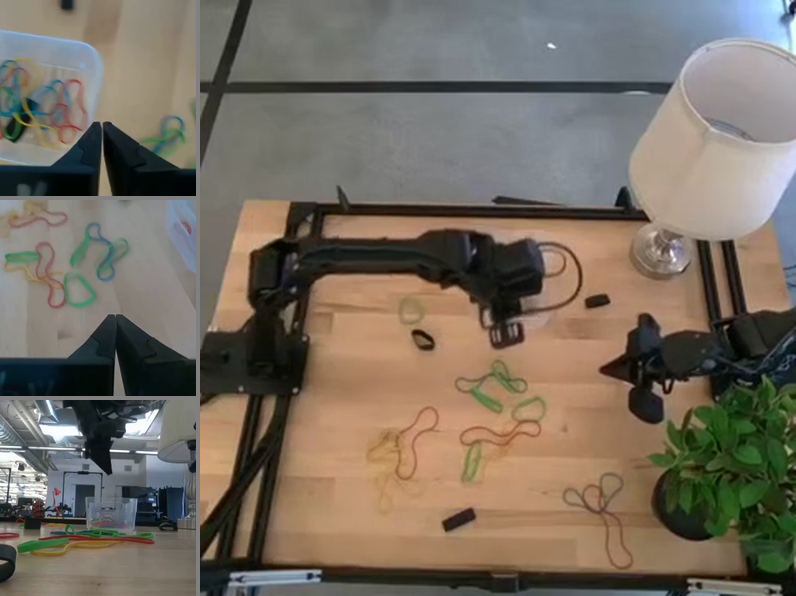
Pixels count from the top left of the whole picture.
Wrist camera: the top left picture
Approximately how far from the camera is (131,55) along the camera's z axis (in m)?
0.259

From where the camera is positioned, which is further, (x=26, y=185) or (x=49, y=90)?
(x=49, y=90)

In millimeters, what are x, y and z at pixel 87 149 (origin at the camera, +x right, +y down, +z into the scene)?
(-4, 20, 69)

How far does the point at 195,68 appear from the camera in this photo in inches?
10.27

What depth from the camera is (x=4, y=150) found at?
9.39 inches

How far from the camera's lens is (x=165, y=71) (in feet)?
0.849

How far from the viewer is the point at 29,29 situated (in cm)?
25.6

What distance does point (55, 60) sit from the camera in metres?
0.253

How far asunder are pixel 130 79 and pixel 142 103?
3.7 cm

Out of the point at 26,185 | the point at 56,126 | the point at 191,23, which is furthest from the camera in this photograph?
the point at 191,23

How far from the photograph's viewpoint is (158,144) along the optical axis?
0.249 m

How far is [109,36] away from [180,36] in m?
0.100

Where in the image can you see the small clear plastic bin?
(2, 93)

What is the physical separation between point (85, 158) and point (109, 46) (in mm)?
220

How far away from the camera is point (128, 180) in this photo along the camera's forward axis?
0.062m

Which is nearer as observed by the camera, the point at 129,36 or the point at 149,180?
the point at 149,180

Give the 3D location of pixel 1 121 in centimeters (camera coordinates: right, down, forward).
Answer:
(-13.8, 3.4, 23.9)

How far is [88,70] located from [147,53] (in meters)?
0.087
